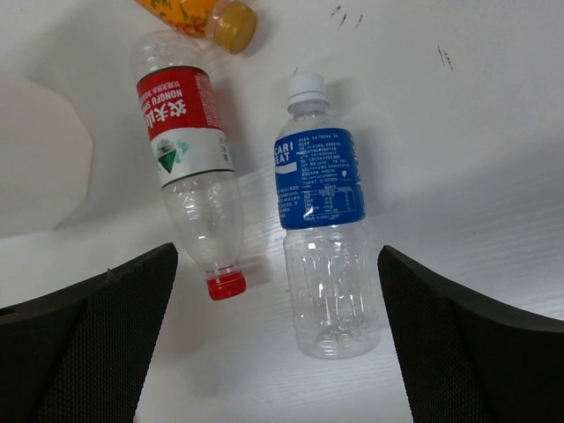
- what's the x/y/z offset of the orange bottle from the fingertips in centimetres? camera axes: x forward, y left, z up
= (13.3, 4.7, 17.3)
